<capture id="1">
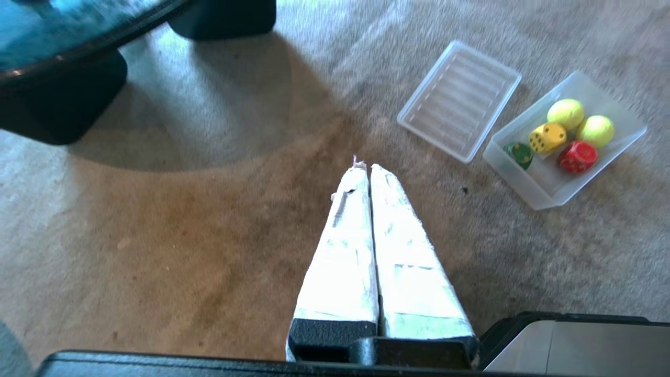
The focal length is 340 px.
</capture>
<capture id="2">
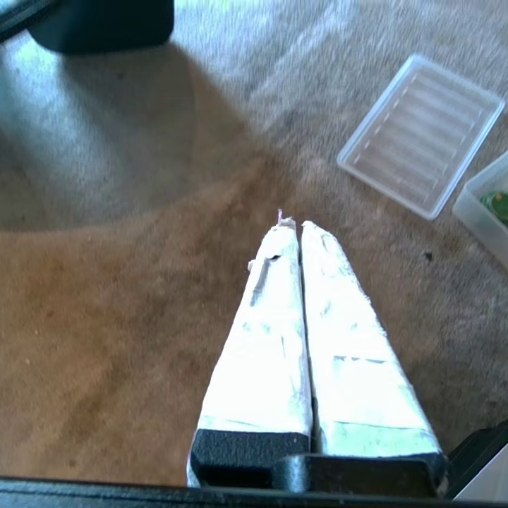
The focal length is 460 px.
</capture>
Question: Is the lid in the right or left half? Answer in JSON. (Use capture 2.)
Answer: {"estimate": "right"}

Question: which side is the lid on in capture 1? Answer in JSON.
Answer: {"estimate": "right"}

